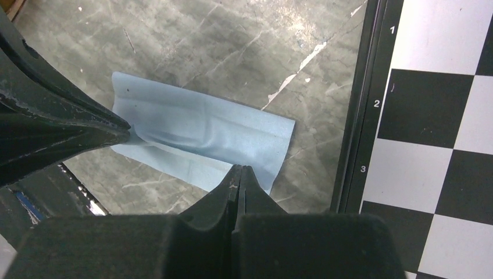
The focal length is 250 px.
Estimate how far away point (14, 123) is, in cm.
11.4
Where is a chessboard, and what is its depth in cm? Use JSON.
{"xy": [415, 179], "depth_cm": 13.0}
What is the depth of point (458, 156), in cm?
12.3
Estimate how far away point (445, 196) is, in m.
0.128
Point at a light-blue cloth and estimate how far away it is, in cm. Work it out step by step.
Location: (199, 133)
Edge pixels: (181, 179), (205, 94)
Size in pixels = √((205 - 181)² + (179 - 94)²) = 88 px
Physical size ≈ 6.7 cm
Depth = focal length × physical size / size in pixels = 250 × 6.7 / 88 = 19.0 cm
